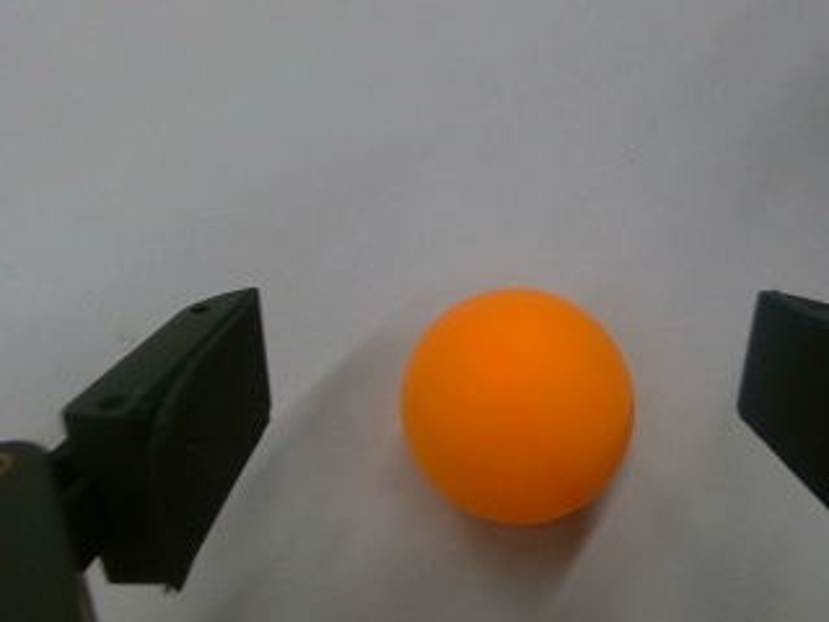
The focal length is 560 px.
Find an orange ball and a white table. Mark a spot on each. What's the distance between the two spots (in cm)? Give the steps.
Orange ball: at (519, 405), depth: about 8.3 cm
White table: at (415, 133), depth: about 16.2 cm
Offset across the image: about 6.8 cm
Depth offset = 16.2 - 8.3 = 7.9 cm
Total distance = sqrt(offset across the image^2 + depth offset^2) = sqrt(6.8^2 + 7.9^2) = 10.4 cm
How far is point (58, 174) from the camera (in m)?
0.14
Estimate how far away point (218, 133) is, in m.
0.15
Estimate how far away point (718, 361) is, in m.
0.13
